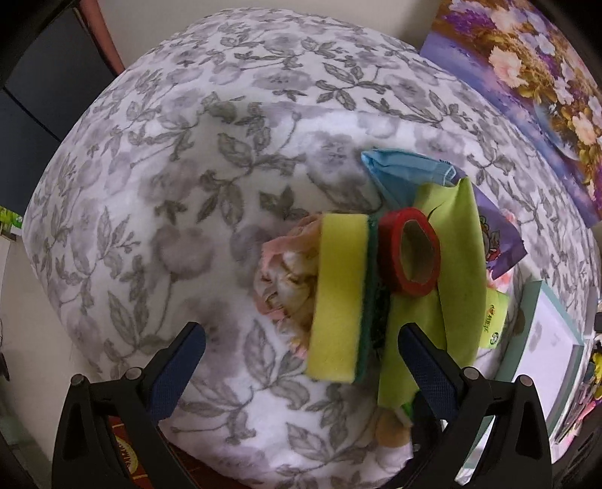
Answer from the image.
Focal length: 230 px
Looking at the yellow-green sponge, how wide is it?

0.024 m

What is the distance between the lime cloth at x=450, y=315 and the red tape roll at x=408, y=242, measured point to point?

0.061 m

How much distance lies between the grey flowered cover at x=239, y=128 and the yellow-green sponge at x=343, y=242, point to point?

0.178 m

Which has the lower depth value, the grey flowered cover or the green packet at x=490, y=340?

the green packet

